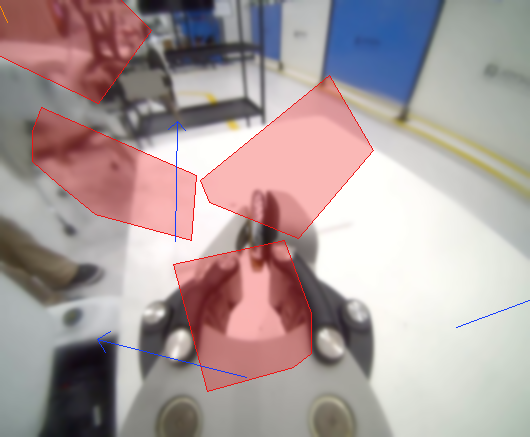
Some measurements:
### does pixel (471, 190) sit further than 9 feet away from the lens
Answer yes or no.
no

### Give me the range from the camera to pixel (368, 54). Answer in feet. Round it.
around 7 feet

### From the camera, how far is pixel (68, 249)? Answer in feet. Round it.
around 4 feet

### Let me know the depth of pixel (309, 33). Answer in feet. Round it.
around 9 feet

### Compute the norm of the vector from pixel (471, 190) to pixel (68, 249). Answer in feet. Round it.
around 9 feet

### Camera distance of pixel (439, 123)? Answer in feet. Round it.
around 6 feet

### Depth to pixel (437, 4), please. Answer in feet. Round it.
around 5 feet

